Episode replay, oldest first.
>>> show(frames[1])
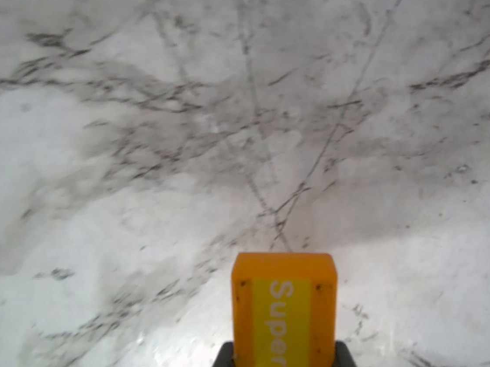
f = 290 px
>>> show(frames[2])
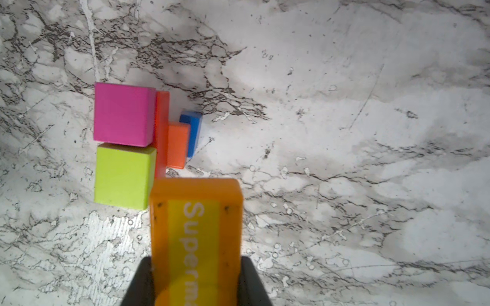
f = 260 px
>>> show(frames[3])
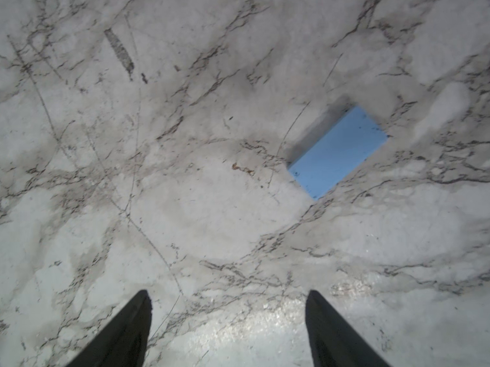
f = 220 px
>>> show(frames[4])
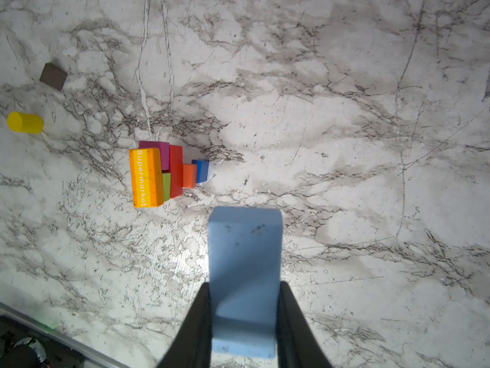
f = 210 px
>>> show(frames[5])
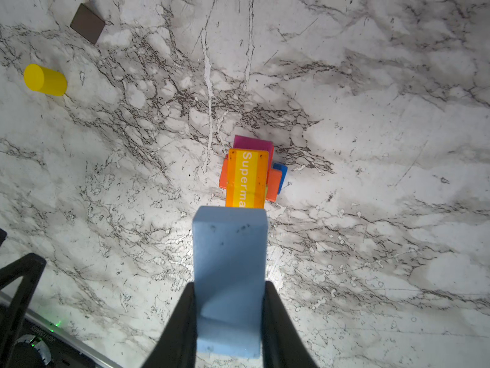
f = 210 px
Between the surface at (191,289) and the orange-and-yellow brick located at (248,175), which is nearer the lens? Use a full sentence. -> Looking at the orange-and-yellow brick located at (248,175) and the surface at (191,289), the camera sits closer to the surface at (191,289).
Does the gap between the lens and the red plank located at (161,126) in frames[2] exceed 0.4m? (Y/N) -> N.
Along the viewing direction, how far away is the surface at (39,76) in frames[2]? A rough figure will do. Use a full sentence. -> In camera coordinates, the surface at (39,76) in frames[2] has a depth of 0.20m.
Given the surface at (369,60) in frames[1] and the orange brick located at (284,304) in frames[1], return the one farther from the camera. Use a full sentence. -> Of the two, the surface at (369,60) in frames[1] and the orange brick located at (284,304) in frames[1], the farther is the surface at (369,60) in frames[1].
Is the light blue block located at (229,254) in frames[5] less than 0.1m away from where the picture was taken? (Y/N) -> Y.
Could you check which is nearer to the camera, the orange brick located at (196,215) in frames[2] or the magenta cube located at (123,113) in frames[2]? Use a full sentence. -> Weighing the orange brick located at (196,215) in frames[2] against the magenta cube located at (123,113) in frames[2] for camera distance, the nearer is the orange brick.
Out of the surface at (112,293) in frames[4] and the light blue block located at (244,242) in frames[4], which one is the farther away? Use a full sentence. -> Comparing the light blue block located at (244,242) in frames[4] and the surface at (112,293) in frames[4], the more distant object is the surface at (112,293) in frames[4].
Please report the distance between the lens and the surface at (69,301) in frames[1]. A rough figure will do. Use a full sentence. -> The range from the camera to the surface at (69,301) in frames[1] is 0.15m.
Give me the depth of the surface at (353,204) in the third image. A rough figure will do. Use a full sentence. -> The range from the camera to the surface at (353,204) in the third image is 0.17m.
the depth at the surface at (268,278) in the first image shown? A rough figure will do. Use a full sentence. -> The surface at (268,278) in the first image shown has a depth from the camera of 0.07m.
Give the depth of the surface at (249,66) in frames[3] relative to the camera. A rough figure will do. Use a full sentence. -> The camera sees the surface at (249,66) in frames[3] at a depth of 0.17m.
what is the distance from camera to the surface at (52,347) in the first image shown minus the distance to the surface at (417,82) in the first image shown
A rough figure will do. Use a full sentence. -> How much farther the surface at (52,347) in the first image shown is than the surface at (417,82) in the first image shown from the camera: 0.05m.
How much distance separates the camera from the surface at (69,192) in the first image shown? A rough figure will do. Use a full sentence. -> The depth at the surface at (69,192) in the first image shown is 0.14m.
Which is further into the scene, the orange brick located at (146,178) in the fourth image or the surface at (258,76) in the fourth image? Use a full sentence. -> As for the orange brick located at (146,178) in the fourth image and the surface at (258,76) in the fourth image, the farther away is the surface at (258,76) in the fourth image.
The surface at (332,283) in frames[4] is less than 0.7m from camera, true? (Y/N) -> Y.
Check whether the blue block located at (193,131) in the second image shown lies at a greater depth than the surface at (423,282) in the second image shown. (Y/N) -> N.
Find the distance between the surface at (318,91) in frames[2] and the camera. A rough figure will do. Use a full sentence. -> The surface at (318,91) in frames[2] lies at roughly 0.22m from the camera.
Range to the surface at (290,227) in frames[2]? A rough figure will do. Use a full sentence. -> The distance between the lens and the surface at (290,227) in frames[2] is 0.24m.
